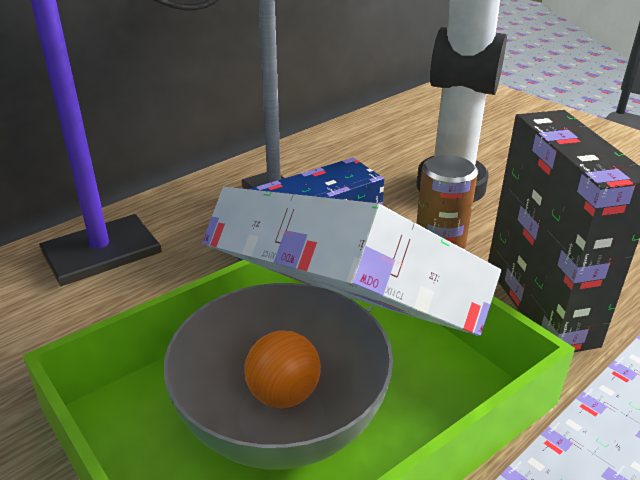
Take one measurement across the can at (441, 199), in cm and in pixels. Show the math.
Actual span ≈ 6.3 cm
Opposite edges: (419, 196), (472, 204)
Span in the image = √((472 − 419)² + (204 − 196)²) = 54 px
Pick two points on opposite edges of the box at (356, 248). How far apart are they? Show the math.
Actual span ≈ 26.2 cm
Opposite edges: (217, 203), (493, 292)
Span in the image = √((493 − 217)² + (292 − 203)²) = 290 px
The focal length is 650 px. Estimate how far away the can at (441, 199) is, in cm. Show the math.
Depth = focal length × actual span / span in the image = 650 × 6.3 / 54 = 75.8 cm
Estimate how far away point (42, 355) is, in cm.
58.4
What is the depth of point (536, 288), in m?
0.701
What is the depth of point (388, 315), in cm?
73.5
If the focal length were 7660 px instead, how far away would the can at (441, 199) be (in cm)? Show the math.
Depth = focal length × actual span / span in the image = 7660 × 6.3 / 54 = 893.7 cm
